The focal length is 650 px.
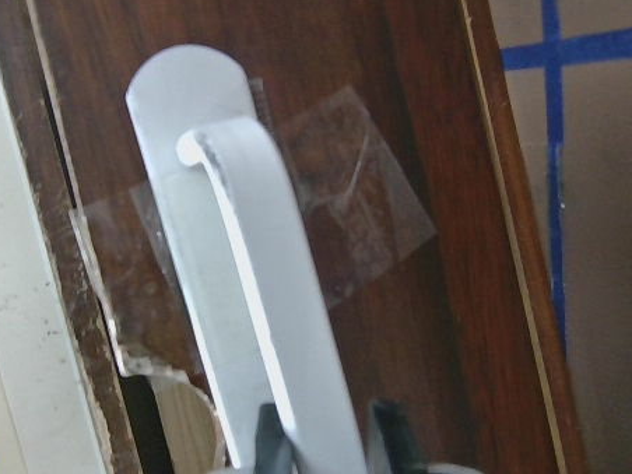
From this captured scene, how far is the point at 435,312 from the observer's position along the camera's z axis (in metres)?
0.283

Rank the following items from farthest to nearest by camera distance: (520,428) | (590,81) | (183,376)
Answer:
(520,428) → (590,81) → (183,376)

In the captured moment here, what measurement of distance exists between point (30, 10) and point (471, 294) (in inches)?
8.21

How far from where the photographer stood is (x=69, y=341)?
243 millimetres

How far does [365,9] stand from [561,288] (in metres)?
0.149

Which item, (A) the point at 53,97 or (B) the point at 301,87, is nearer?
(A) the point at 53,97

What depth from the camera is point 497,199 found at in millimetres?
293

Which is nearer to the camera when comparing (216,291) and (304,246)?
(304,246)

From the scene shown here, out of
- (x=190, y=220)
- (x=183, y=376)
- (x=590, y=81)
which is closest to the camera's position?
(x=190, y=220)

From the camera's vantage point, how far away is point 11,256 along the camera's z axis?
0.238m

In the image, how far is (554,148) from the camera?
283 mm

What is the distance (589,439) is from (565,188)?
12.2cm

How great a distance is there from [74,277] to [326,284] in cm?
9.8

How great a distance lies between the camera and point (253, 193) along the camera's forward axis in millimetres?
133

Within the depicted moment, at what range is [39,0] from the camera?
0.236 metres

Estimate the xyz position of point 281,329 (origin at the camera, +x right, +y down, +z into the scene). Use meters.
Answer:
(-0.007, 0.019, 0.134)

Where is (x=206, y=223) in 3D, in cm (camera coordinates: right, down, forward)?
(-2.7, -0.3, 16.0)

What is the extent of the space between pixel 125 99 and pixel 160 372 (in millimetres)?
103

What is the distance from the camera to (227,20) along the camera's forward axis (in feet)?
0.841

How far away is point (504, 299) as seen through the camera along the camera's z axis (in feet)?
0.960

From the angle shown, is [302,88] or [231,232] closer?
[231,232]

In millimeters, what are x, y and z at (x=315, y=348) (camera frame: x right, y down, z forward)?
(0, 24, 137)

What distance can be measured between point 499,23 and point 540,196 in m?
0.078
